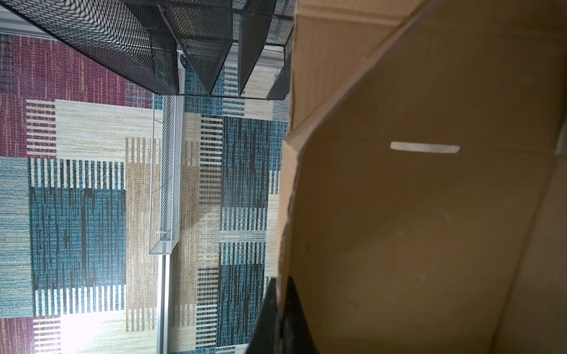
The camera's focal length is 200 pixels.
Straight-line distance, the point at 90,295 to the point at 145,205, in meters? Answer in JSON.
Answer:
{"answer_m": 0.275}
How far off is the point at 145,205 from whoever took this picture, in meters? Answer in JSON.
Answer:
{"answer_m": 0.560}
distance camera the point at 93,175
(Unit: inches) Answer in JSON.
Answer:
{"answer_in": 20.9}
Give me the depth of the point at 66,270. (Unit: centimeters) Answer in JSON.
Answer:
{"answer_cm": 53.4}
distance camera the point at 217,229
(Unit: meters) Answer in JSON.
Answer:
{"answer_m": 0.603}
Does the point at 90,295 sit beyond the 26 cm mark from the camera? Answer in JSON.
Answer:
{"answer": true}
